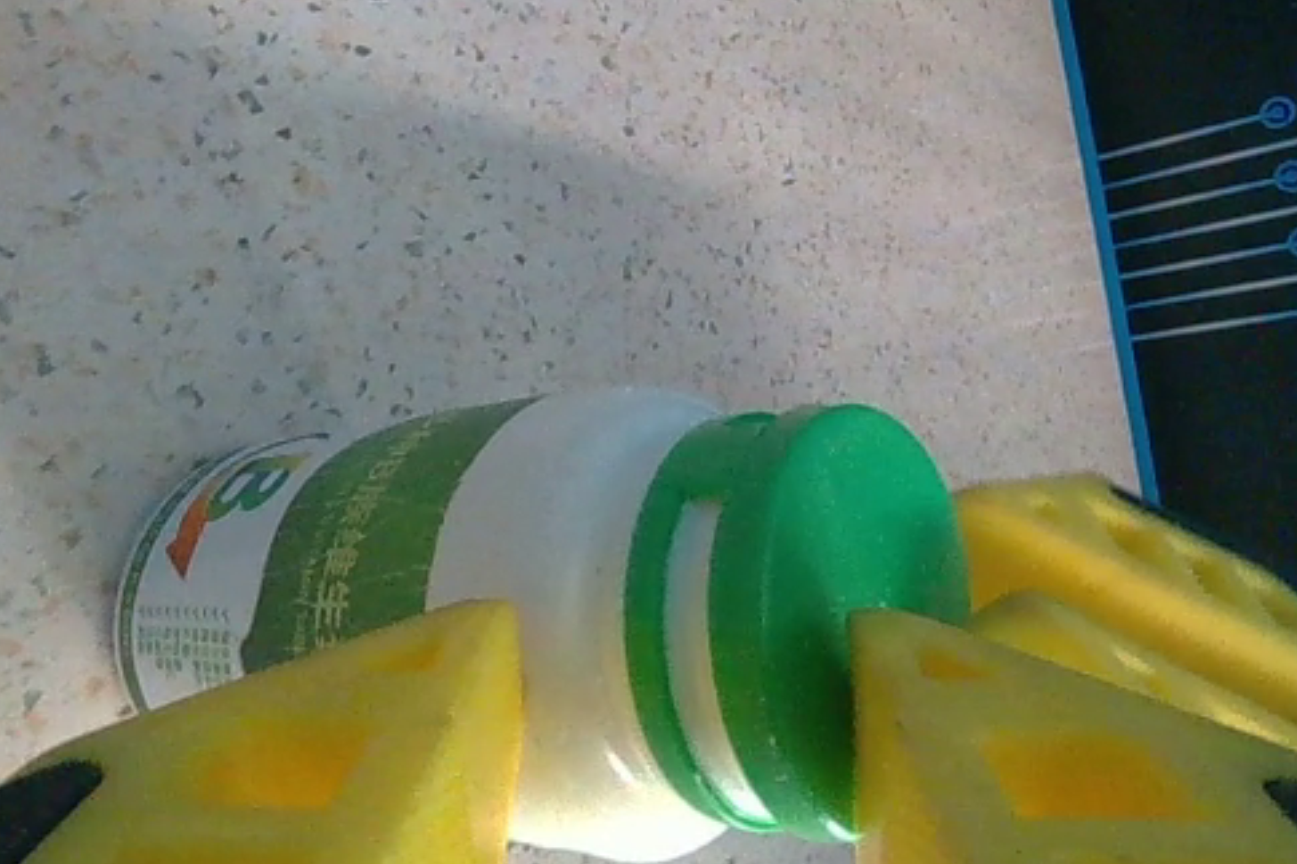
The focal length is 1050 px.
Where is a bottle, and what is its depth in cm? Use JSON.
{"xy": [685, 552], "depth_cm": 9.1}
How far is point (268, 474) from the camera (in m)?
0.141
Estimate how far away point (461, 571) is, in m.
0.102
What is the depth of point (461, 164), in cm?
21.4
